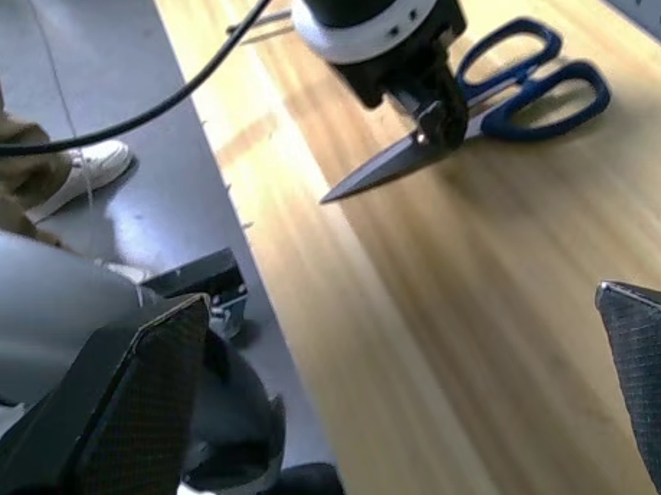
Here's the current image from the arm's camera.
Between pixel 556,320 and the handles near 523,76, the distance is 167 mm.
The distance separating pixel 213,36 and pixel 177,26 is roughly 41 mm.
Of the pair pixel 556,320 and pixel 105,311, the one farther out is pixel 105,311.
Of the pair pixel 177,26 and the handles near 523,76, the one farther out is pixel 177,26.
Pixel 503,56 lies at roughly 364 mm from the camera.
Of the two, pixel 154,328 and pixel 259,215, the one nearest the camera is pixel 154,328.
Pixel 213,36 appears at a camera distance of 429 mm.
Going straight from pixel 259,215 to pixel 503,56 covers 191 mm.
